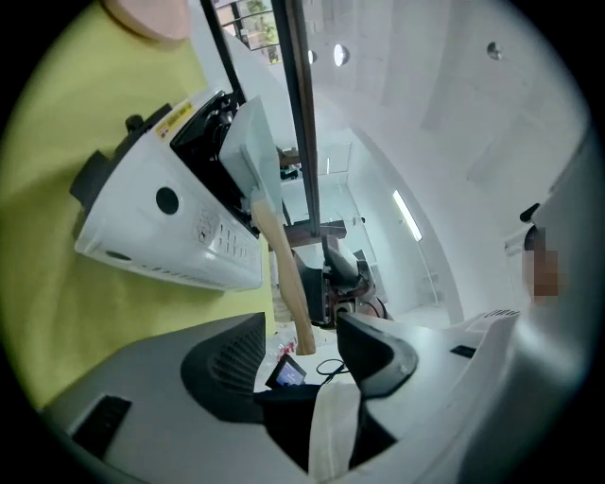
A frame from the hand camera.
### Is pixel (371, 164) further back in the scene than pixel (181, 303)? (yes/no)
Yes

### So how far is pixel (181, 303) from pixel (386, 253) (feet)?
The actual distance between pixel (181, 303) and pixel (386, 253) is close to 12 feet.

### please estimate depth for pixel (386, 253)
(Unit: feet)
The camera is separated from pixel (386, 253) by 10 feet.

### Where along the depth axis is pixel (376, 206), counting from the camera (feet)?
Pixel (376, 206) appears at a camera distance of 12 feet.

### What's the range from the camera to pixel (406, 267) (feet)?
From where the picture was taken, pixel (406, 267) is about 10 feet away.

### Determine whether pixel (415, 240) is positioned at a distance of less than 3 feet from the camera. (yes/no)
No

### distance camera pixel (406, 313)
(Unit: feet)
The range from the camera to pixel (406, 313) is 8 feet.

### dist pixel (371, 164) to pixel (406, 267) (feet)?
The straight-line distance between pixel (371, 164) and pixel (406, 267) is 9 feet.

